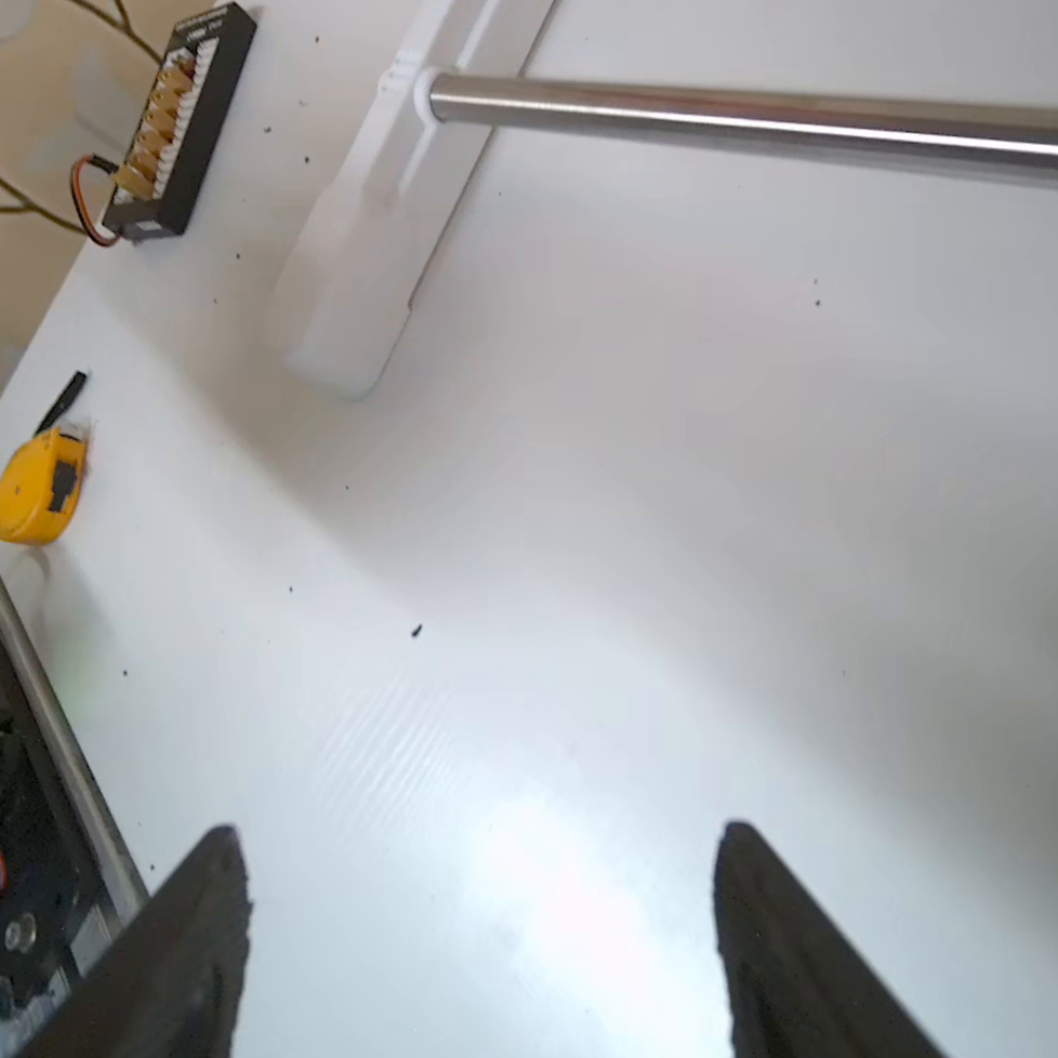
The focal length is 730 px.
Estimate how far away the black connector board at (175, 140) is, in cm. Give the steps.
Actual span: about 14.9 cm
Edges: (137, 241), (228, 3)
Span in pixels = sqrt((228 - 137)^2 + (241 - 3)^2) = 255 px
Distance = focal length * actual span / span in pixels = 730 * 14.9 / 255 = 42.7 cm
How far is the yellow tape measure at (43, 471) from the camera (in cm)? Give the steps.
Actual span: about 10.1 cm
Edges: (23, 543), (70, 380)
Span in pixels = sqrt((70 - 23)^2 + (543 - 380)^2) = 170 px
Distance = focal length * actual span / span in pixels = 730 * 10.1 / 170 = 43.4 cm
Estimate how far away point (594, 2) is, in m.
0.30
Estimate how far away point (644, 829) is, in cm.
20.2
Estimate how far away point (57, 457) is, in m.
0.42
